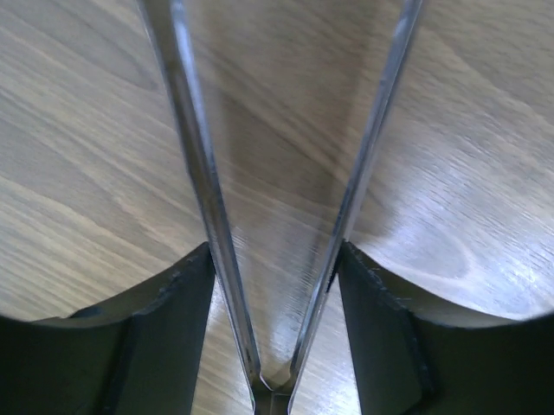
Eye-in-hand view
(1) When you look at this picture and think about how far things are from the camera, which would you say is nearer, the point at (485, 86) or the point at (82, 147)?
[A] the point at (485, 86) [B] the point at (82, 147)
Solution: A
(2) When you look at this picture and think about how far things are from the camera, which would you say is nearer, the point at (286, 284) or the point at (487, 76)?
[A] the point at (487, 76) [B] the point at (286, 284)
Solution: A
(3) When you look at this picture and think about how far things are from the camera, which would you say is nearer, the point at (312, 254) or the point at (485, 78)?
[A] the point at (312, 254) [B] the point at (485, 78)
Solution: B
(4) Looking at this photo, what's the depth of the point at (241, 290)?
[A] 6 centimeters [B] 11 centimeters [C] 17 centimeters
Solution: C
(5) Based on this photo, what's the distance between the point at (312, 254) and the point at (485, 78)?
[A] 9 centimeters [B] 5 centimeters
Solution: A
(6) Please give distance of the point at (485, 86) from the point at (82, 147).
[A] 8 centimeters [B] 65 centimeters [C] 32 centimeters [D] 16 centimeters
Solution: D
